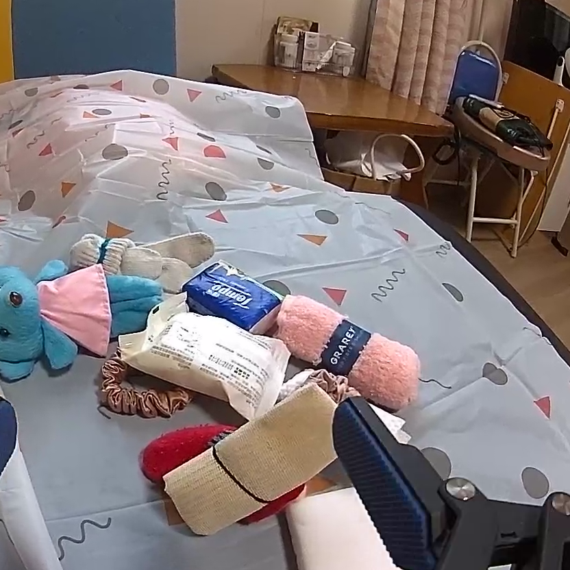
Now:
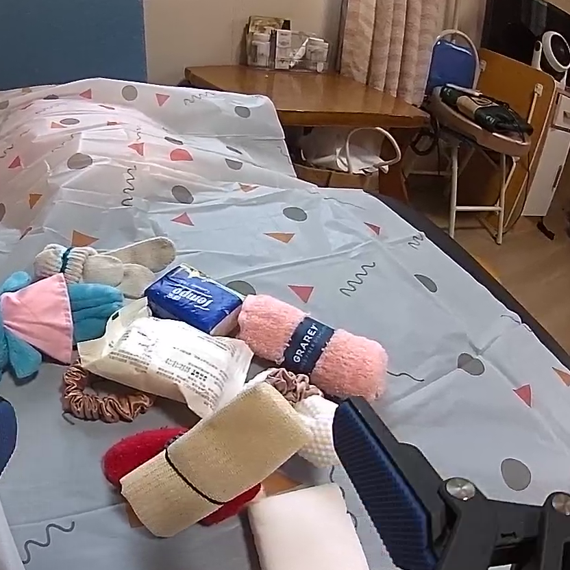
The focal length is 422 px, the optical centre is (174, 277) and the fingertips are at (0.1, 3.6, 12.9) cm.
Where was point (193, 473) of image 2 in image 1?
[243, 471]
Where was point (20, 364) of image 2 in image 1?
[55, 355]
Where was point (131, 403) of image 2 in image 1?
[170, 398]
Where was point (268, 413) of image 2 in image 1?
[321, 413]
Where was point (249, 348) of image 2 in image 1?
[287, 348]
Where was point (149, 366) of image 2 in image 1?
[192, 361]
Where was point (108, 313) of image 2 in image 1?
[148, 306]
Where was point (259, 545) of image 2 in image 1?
[297, 545]
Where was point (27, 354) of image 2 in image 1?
[63, 345]
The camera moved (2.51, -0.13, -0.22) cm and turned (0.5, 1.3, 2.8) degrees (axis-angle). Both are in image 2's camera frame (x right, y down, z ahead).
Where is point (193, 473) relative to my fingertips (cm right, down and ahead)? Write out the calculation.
Match in image 1: (243, 471)
Lens distortion: too large to triangulate
Depth ≈ 20.0 cm
Right of the camera ≈ 1.0 cm
Down from the camera ≈ 10.1 cm
Offset = (right, down, depth) - fingertips = (1.0, 10.1, 20.0) - (0.1, 3.6, 12.9) = (0.9, 6.5, 7.1) cm
Between the fingers? no
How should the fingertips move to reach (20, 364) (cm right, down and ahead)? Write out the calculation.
Match in image 1: (55, 355)
Lens distortion: too large to triangulate
Depth ≈ 29.6 cm
Right of the camera ≈ -11.5 cm
Down from the camera ≈ 6.5 cm
Offset = (right, down, depth) - fingertips = (-11.5, 6.5, 29.6) - (0.1, 3.6, 12.9) = (-11.6, 2.9, 16.7) cm
Between the fingers? no
